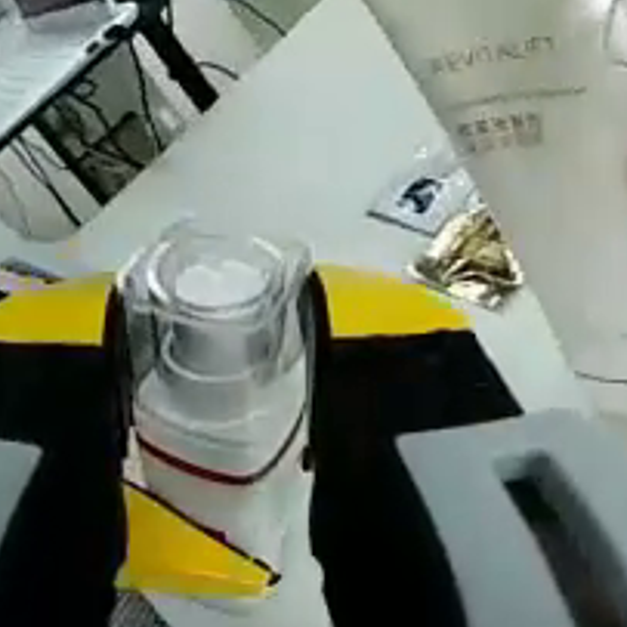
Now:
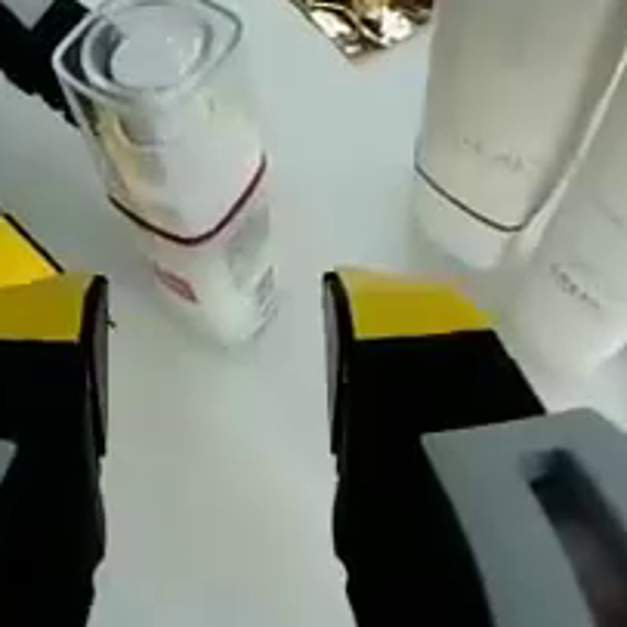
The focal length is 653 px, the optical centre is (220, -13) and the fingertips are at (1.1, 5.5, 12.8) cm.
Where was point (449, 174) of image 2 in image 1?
[600, 365]
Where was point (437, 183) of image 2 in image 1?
[596, 376]
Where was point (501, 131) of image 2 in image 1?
[613, 317]
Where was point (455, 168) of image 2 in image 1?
[601, 359]
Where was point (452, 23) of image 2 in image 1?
[532, 265]
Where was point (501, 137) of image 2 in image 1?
[615, 321]
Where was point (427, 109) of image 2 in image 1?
[555, 330]
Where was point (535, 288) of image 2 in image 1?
out of view
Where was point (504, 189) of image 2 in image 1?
out of view
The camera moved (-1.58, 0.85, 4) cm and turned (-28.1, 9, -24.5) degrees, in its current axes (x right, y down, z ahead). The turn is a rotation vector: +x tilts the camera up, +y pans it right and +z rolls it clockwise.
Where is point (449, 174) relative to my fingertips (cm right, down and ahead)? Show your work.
Same point in image 1: (600, 365)
Lens distortion: too large to triangulate
Depth: about 16.3 cm
Right of the camera: about 6.1 cm
Down from the camera: about 5.0 cm
Offset = (right, down, depth) - fingertips = (6.1, 5.0, 16.3) - (1.1, 5.5, 12.8) = (5.0, -0.5, 3.5) cm
Is that point where the fingertips would close? no
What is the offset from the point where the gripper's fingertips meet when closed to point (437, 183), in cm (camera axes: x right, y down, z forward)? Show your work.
Same point in image 1: (596, 376)
Lens distortion: too large to triangulate
Depth: about 17.1 cm
Right of the camera: about 6.1 cm
Down from the camera: about 5.5 cm
Offset = (right, down, depth) - fingertips = (6.1, 5.5, 17.1) - (1.1, 5.5, 12.8) = (5.0, 0.0, 4.3) cm
Is that point where the fingertips would close? no
